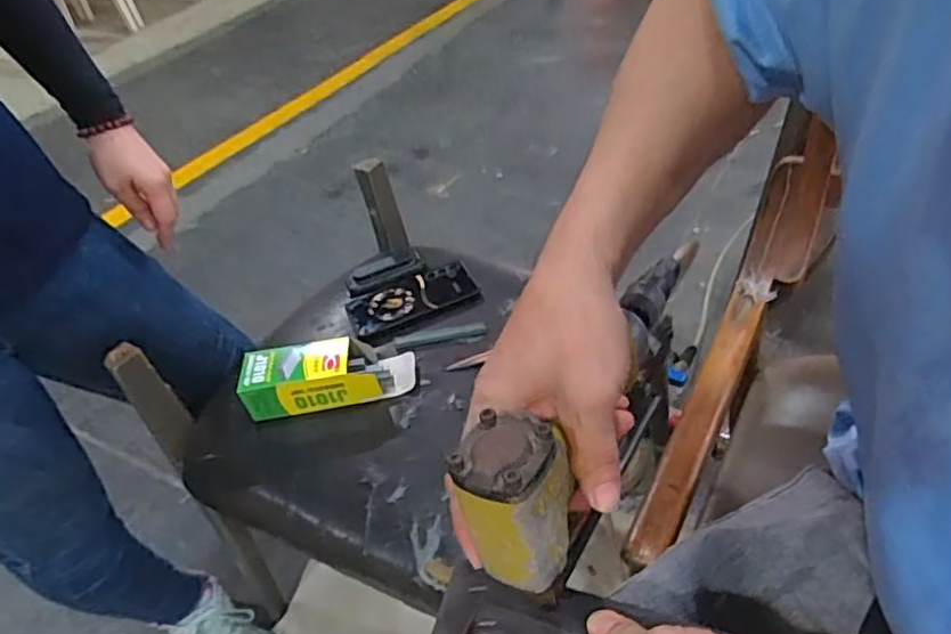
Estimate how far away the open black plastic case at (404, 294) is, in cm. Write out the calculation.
Opposite edges: (347, 315), (467, 271)
True size ≈ 17.1 cm
Size in the image = √((467 − 347)² + (315 − 271)²) = 128 px
Focal length ≈ 670 px
Depth = focal length × true size / size in the image = 670 × 17.1 / 128 = 89.5 cm
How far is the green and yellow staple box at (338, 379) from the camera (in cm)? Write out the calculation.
Opposite edges: (236, 389), (415, 361)
True size ≈ 20.6 cm
Size in the image = √((415 − 236)² + (389 − 361)²) = 181 px
Depth = focal length × true size / size in the image = 670 × 20.6 / 181 = 76.3 cm
